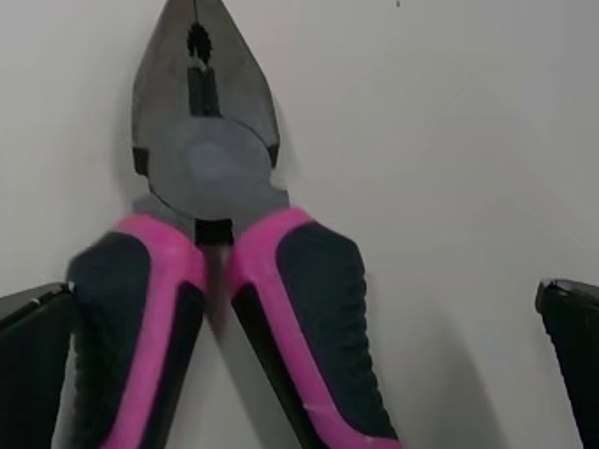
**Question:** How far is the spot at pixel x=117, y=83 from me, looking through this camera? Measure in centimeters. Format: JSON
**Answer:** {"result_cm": 13.7}

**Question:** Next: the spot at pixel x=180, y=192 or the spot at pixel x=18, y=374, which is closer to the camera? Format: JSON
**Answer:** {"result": "spot at pixel x=18, y=374"}

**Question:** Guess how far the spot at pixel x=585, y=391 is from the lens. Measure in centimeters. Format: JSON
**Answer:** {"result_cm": 9.0}

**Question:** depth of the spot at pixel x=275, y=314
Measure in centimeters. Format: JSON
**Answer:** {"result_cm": 9.8}

